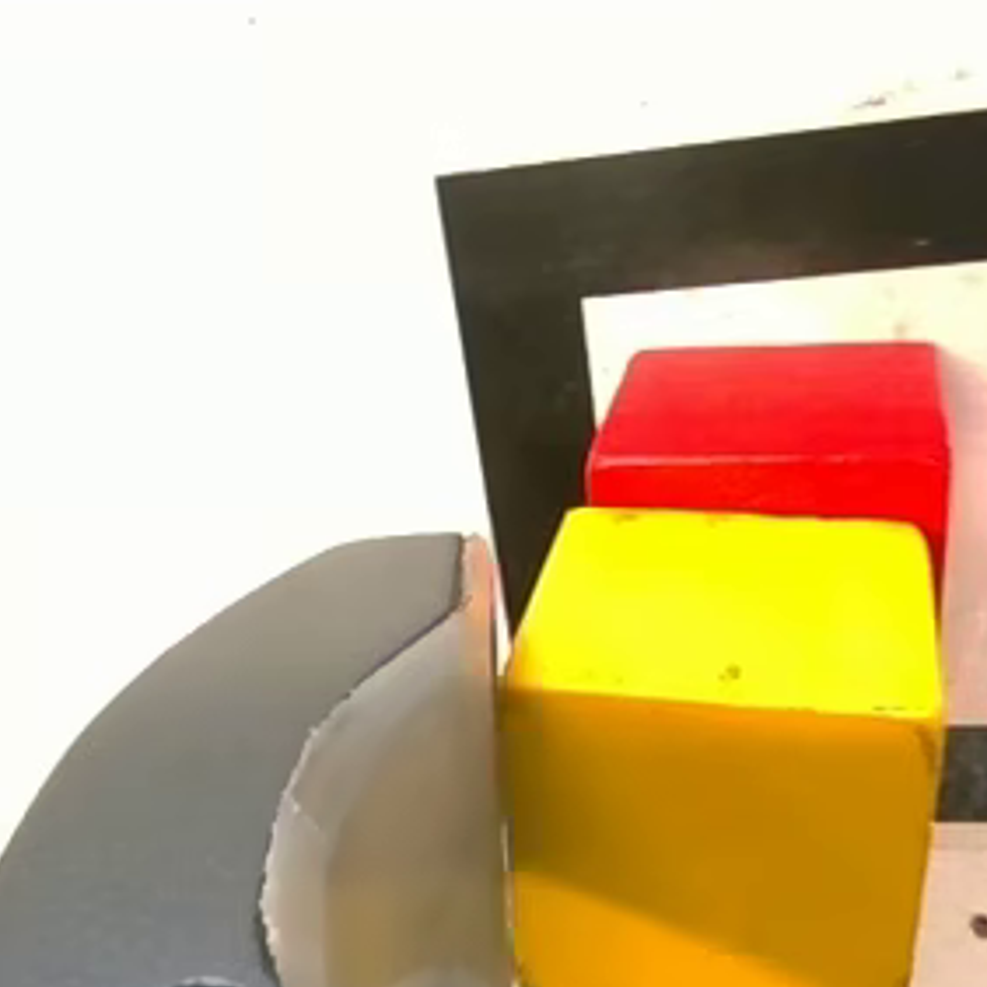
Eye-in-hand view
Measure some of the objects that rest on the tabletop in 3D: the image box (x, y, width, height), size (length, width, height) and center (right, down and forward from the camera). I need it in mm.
1. red cube: [584, 343, 368, 241]; [39, 12, 42]; [35, -9, 172] mm

